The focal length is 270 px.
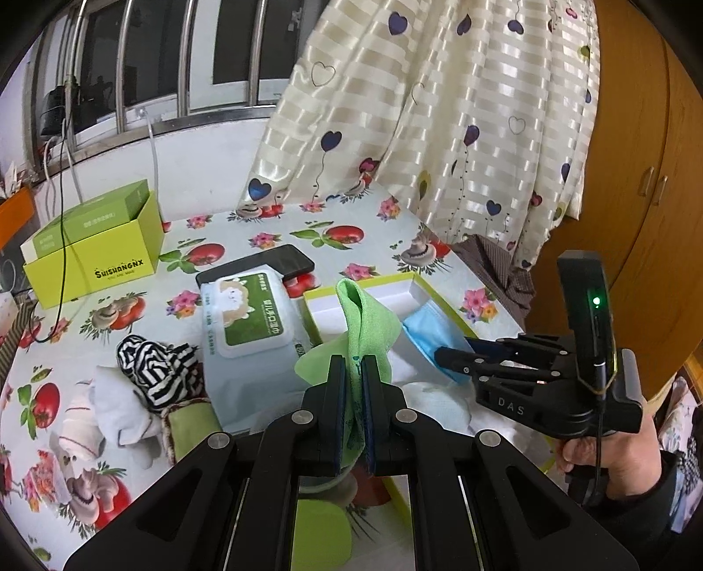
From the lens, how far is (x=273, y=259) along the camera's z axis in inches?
14.92

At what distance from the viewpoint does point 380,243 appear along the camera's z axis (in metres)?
0.457

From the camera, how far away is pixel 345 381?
10.3 centimetres

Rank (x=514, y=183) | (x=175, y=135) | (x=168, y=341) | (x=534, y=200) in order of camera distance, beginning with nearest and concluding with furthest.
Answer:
(x=168, y=341) < (x=175, y=135) < (x=514, y=183) < (x=534, y=200)

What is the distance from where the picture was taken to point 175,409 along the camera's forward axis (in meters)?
0.170

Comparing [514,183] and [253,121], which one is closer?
[253,121]

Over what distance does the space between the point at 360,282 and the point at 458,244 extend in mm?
490

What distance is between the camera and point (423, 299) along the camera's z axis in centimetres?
33.6

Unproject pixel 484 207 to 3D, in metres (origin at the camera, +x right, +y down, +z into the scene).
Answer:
(0.398, -0.257, 0.696)

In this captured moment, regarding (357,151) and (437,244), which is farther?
(357,151)

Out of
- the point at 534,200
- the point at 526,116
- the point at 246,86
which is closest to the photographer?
the point at 246,86

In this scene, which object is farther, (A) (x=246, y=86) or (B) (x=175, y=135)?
(A) (x=246, y=86)

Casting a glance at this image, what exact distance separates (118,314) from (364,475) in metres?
0.360

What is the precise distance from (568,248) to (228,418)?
1023mm

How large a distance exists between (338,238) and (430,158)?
1.014 ft

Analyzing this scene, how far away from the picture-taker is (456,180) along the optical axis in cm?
65.5

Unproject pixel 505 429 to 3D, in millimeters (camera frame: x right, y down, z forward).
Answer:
(135, 117, 185)

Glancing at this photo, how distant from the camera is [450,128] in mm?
469

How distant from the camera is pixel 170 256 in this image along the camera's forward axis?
0.381 m

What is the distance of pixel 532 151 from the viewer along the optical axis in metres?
0.523

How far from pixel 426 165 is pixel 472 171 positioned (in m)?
0.181

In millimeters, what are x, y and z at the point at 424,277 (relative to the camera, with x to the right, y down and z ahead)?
(112, -26, 391)

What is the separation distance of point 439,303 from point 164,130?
22.06 inches
